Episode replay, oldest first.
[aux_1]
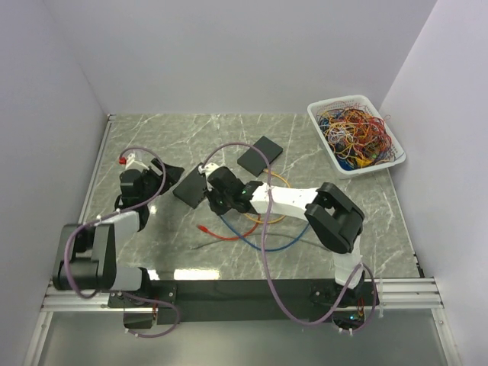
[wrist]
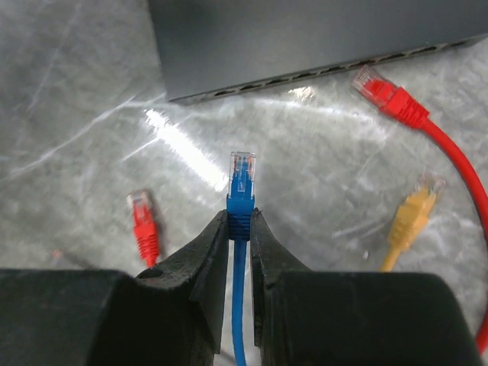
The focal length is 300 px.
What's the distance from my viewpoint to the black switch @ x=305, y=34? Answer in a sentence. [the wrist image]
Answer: The camera sees the black switch @ x=305, y=34 at a depth of 5.5 inches.
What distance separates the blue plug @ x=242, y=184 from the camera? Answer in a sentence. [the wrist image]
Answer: The blue plug @ x=242, y=184 lies at roughly 5.4 inches from the camera.
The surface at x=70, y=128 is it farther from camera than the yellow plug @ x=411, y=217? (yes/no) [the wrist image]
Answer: Yes
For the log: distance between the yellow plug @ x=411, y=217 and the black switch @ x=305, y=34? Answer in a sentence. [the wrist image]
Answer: The yellow plug @ x=411, y=217 and the black switch @ x=305, y=34 are 4.3 inches apart.
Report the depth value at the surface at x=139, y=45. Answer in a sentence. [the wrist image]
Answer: Seen from the camera, the surface at x=139, y=45 lies at a depth of 7.1 inches.
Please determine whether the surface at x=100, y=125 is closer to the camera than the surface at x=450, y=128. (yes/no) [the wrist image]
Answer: No
